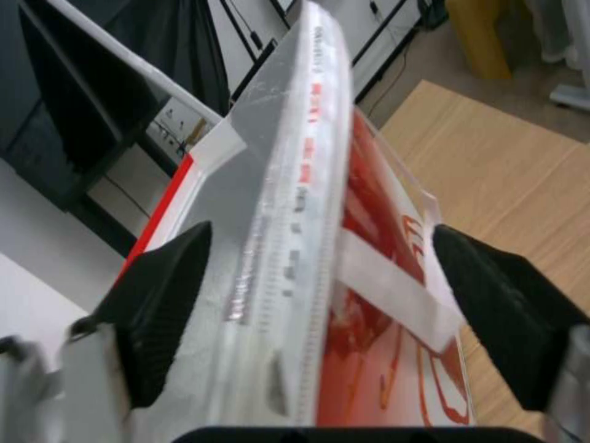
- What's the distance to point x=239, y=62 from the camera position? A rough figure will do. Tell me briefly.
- 2.3 meters or so.
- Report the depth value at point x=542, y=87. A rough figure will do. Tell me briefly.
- About 1.3 meters from the camera.
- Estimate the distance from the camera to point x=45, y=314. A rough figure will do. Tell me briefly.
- Estimated at 0.7 meters.
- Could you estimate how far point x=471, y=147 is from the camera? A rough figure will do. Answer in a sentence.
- It's 0.4 meters away.
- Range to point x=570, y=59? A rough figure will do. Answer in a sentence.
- That's 1.2 meters.
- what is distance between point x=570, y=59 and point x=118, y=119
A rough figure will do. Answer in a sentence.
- The distance is about 1.7 meters.
